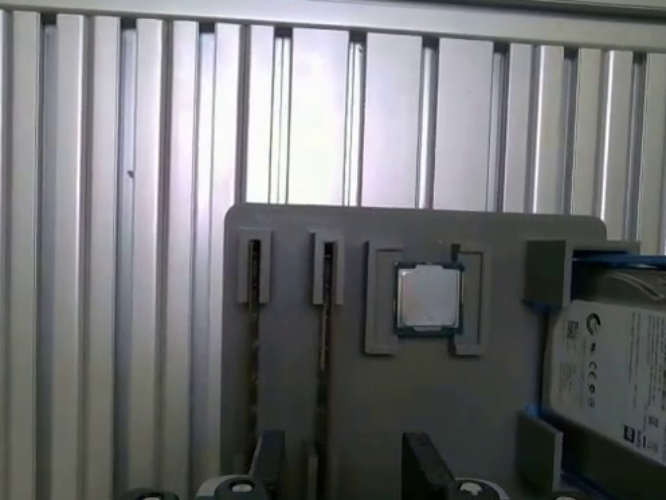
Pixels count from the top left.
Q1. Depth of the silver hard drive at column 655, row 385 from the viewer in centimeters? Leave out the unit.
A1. 20.7

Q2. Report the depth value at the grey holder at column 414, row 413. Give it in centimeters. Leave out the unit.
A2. 28.0

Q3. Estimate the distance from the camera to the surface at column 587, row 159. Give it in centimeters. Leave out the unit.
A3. 30.2

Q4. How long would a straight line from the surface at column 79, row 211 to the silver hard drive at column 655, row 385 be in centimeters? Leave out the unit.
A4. 27.3

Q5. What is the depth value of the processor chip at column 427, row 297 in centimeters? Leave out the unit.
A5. 26.9

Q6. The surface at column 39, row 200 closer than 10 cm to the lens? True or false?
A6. False.

